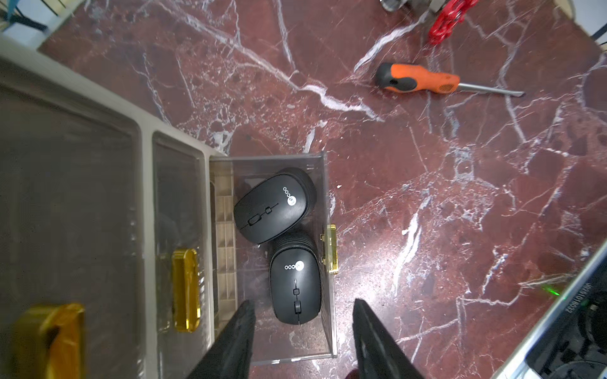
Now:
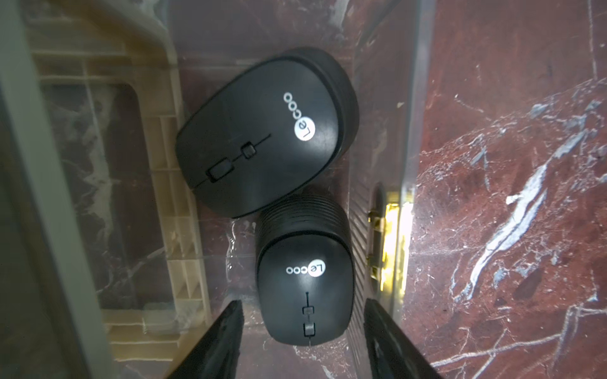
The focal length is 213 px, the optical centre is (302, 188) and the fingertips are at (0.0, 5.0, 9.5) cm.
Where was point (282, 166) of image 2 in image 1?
[282, 217]
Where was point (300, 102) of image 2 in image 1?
[289, 190]
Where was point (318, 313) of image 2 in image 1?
[302, 294]
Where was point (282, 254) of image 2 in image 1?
[282, 258]
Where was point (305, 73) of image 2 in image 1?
[291, 179]
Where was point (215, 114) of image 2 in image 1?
[254, 196]
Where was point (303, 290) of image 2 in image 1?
[293, 278]
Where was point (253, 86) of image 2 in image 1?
[270, 185]
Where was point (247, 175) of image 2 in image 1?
[267, 221]
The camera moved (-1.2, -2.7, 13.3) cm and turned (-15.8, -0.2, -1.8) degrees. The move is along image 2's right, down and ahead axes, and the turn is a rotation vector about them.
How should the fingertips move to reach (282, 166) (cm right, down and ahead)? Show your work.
Match in image 1: (282, 217)
Lens distortion: small, but non-square pixels can throw off triangulation
Depth ≈ 10.1 cm
Right of the camera = (x - centre x) × depth / focal length = (282 - 302) × 10.1 / 213 = -0.9 cm
Down from the camera = (y - centre y) × depth / focal length = (166 - 188) × 10.1 / 213 = -1.0 cm
Offset = (right, down, depth) - fingertips = (-0.9, -1.0, 10.1) - (0.0, 5.0, 9.5) = (-0.9, -6.0, 0.6) cm
Would the fingertips close on that exact spot? no
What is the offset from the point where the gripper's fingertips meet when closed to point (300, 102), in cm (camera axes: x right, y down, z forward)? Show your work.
Match in image 1: (289, 190)
Lens distortion: small, but non-square pixels can throw off triangulation
Depth ≈ 9.3 cm
Right of the camera ≈ -0.1 cm
Down from the camera ≈ -3.5 cm
Offset = (right, down, depth) - fingertips = (-0.1, -3.5, 9.3) - (0.0, 5.0, 9.5) = (-0.1, -8.5, -0.2) cm
Would the fingertips close on that exact spot? no
